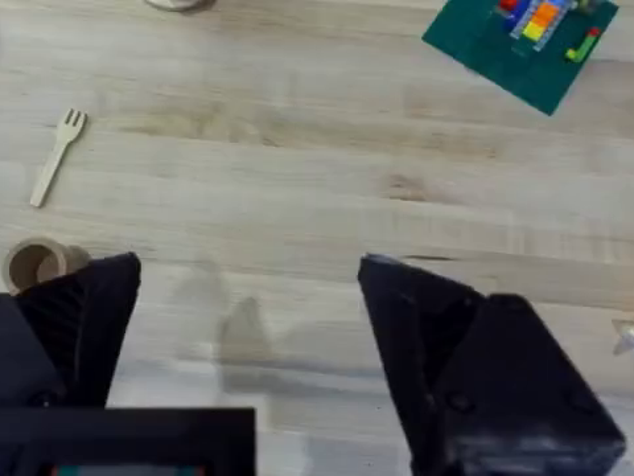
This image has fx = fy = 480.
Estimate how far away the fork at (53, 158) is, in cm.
51.3
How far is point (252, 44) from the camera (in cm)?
53.4
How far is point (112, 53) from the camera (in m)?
0.534
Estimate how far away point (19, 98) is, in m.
0.523
